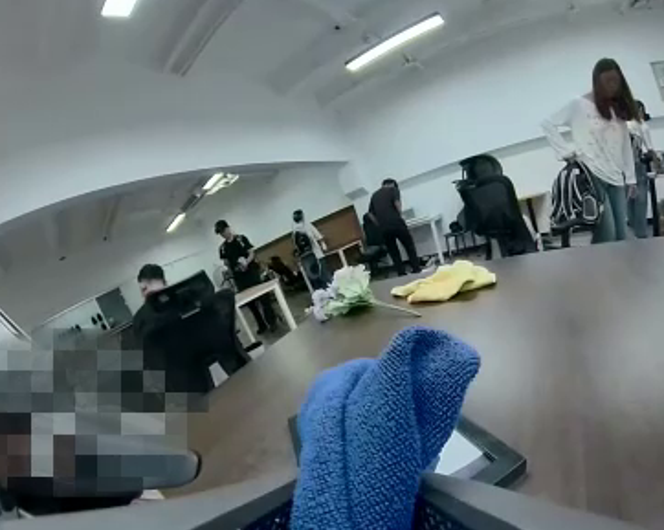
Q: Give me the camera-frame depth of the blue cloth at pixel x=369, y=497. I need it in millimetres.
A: 60 mm
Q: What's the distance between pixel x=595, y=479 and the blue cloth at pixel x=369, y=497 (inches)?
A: 7.1 in
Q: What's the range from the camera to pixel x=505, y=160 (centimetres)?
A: 350.1 cm
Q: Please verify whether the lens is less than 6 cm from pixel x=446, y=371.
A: no
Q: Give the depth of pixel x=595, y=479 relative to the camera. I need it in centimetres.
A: 9.7 cm
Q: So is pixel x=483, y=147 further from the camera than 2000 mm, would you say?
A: yes
